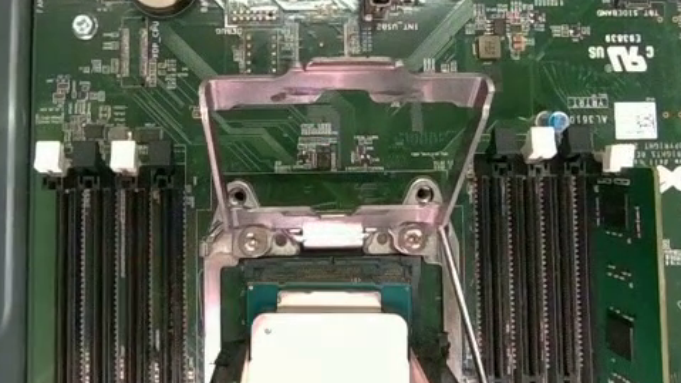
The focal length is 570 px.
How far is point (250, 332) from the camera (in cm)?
14.8
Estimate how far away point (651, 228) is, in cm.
13.9
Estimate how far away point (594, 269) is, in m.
0.162
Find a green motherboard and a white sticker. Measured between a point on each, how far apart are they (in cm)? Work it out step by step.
Green motherboard: at (600, 12), depth ≈ 17.4 cm
White sticker: at (634, 118), depth ≈ 17.2 cm
Difference across the image ≈ 3.5 cm
Depth difference = 17.4 − 17.2 = 0.2 cm
Total distance = √(difference across the image² + depth difference²) = √(3.5² + 0.2²) = 3.5 cm
